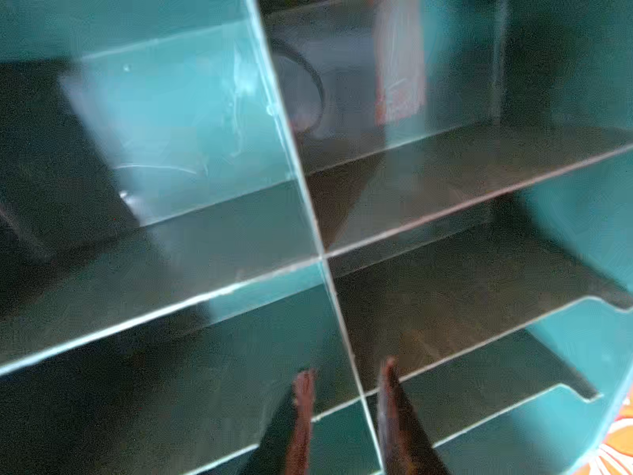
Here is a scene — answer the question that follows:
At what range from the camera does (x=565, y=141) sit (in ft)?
0.287

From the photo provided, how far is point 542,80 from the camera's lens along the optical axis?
0.103 m

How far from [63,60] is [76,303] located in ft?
0.257

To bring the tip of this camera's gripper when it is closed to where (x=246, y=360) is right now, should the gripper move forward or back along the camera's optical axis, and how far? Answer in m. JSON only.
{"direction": "forward", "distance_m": 0.033}

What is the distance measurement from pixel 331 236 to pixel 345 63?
80mm

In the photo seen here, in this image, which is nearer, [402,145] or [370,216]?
[370,216]

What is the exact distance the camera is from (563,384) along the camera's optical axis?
0.422 feet

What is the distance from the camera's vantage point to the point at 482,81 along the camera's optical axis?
12.5 centimetres

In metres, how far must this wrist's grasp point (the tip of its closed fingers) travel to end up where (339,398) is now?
0.009

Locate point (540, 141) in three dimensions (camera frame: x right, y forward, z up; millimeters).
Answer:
(87, 94, 34)

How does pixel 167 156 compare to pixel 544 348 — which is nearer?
pixel 167 156

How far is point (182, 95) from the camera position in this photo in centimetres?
10.8

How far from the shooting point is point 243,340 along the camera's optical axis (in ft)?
0.455

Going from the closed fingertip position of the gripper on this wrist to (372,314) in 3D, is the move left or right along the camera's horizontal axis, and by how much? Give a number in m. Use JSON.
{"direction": "right", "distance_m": 0.019}

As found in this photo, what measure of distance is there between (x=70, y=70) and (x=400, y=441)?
0.149 meters

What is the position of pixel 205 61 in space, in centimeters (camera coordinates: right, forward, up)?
(-4.2, 10.4, 6.3)

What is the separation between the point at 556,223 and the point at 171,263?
16.3 centimetres

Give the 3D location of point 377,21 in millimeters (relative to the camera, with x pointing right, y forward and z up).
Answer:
(26, 108, 85)

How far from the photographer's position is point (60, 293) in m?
0.092

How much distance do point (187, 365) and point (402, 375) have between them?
0.101 metres

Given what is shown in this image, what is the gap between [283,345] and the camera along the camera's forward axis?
129mm

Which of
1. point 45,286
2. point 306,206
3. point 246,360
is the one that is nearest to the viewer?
point 306,206

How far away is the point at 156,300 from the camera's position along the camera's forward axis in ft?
0.237

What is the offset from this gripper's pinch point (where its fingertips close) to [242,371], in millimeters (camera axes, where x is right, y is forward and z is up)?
(-41, 29, -8)

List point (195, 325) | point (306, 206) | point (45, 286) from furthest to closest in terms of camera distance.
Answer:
point (195, 325), point (45, 286), point (306, 206)

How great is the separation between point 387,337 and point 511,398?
81 millimetres

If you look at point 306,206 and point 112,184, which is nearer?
point 306,206
